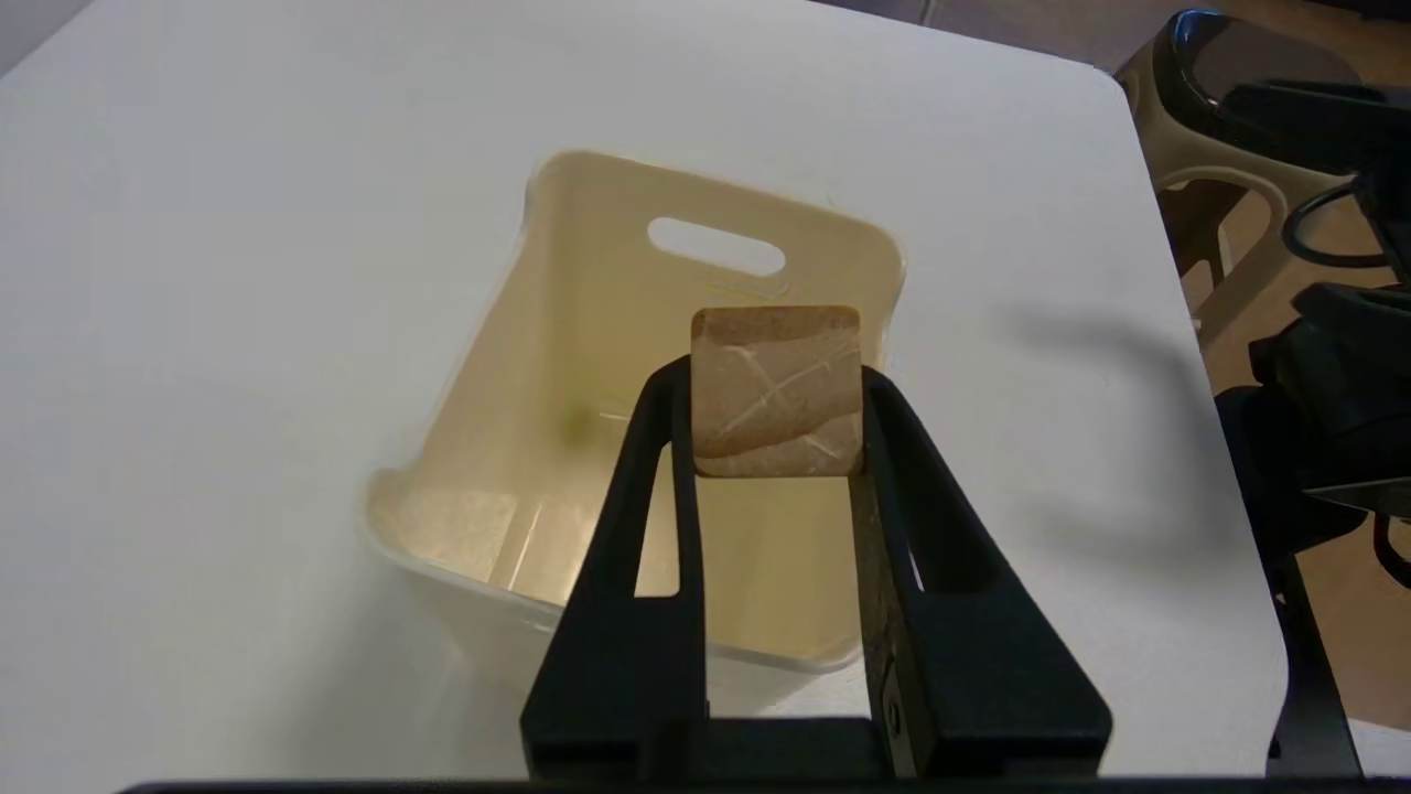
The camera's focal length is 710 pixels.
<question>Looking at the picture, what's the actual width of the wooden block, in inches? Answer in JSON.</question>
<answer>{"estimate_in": 1.0}</answer>
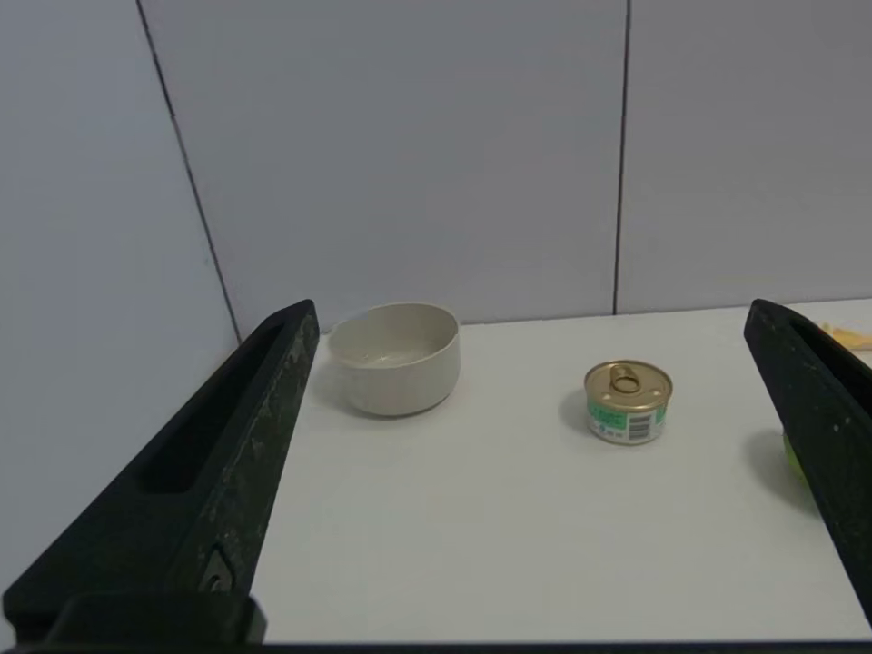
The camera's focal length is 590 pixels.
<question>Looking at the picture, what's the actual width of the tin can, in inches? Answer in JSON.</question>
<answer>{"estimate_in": 2.3}</answer>
